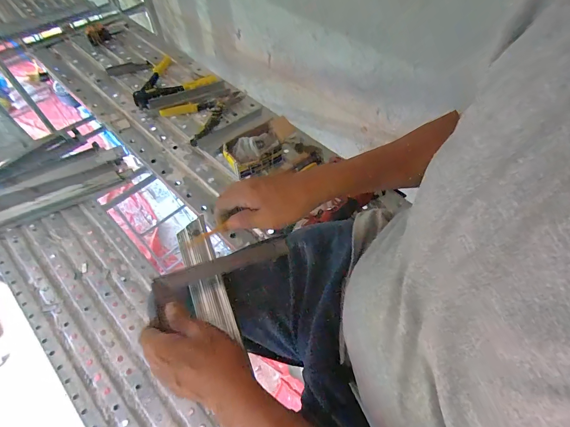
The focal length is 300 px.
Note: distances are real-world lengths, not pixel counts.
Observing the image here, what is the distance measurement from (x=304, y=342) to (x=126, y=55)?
3.484ft

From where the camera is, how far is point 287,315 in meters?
0.436

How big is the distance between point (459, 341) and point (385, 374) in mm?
96

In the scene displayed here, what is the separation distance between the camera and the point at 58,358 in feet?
2.840

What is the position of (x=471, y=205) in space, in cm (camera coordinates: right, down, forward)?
(12.8, -0.6, 20.6)

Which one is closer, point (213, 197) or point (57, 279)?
point (213, 197)

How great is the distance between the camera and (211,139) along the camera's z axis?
79.8cm

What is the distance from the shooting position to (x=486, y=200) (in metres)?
0.195

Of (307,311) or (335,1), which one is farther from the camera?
(335,1)

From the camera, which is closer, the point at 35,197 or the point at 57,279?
the point at 57,279

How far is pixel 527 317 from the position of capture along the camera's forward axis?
17.0 centimetres

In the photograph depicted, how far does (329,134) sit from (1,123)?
4.980 ft

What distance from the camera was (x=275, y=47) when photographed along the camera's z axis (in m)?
1.057

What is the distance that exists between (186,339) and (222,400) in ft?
0.254

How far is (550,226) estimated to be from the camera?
15.8 centimetres

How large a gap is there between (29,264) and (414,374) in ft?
4.079

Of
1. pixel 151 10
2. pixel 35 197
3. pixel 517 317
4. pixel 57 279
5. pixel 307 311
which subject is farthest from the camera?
pixel 151 10

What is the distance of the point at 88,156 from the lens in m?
1.241

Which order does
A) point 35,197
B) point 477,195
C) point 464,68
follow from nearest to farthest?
point 477,195, point 464,68, point 35,197

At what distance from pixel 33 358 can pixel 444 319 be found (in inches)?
112.98

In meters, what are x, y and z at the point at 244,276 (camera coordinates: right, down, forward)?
(-0.062, 0.098, 0.460)

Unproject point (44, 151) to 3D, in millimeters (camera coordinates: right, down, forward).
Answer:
(-979, -254, 1215)

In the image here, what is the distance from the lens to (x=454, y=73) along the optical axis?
2.671ft
